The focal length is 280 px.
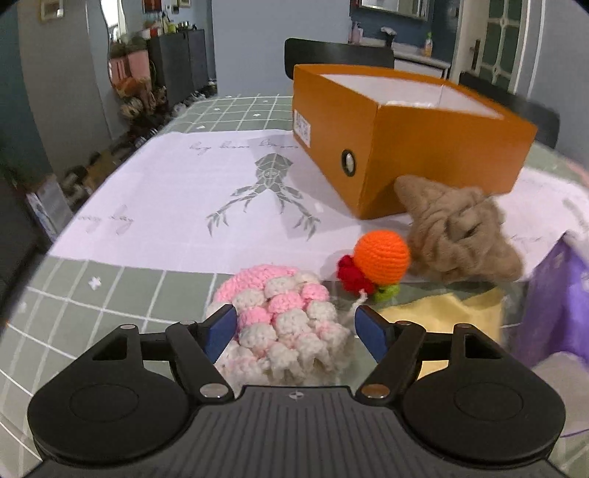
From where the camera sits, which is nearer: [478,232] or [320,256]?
[478,232]

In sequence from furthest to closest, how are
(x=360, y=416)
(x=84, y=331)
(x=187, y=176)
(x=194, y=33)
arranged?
(x=194, y=33)
(x=187, y=176)
(x=84, y=331)
(x=360, y=416)

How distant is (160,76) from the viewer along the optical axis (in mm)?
2170

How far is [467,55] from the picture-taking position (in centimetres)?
130.9

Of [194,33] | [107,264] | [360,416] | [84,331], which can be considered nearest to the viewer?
[360,416]

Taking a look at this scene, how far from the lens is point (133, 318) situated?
7.04 inches

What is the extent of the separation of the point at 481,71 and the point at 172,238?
206.7 cm

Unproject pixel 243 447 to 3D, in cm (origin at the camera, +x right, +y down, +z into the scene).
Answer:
(-1.0, 3.9, 4.2)

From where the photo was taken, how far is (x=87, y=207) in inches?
10.93

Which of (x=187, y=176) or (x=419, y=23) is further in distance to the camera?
(x=419, y=23)

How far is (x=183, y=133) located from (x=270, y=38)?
1.58 metres

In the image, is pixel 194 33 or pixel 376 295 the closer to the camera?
pixel 376 295

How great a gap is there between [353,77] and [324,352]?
1.271 feet

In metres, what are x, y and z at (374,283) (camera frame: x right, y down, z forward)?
(0.055, 0.027, 0.186)

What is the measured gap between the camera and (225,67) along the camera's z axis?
1.62 meters

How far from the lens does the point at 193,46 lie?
2.57m

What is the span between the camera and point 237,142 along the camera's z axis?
38.4 cm

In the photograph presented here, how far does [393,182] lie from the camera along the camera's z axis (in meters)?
0.24

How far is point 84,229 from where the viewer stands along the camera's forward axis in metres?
0.25

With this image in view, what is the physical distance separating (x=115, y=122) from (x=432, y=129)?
2.77m

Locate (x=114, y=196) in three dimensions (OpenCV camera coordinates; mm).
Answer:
(-231, -62, 292)

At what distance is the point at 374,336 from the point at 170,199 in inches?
10.36

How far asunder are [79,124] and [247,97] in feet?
6.69
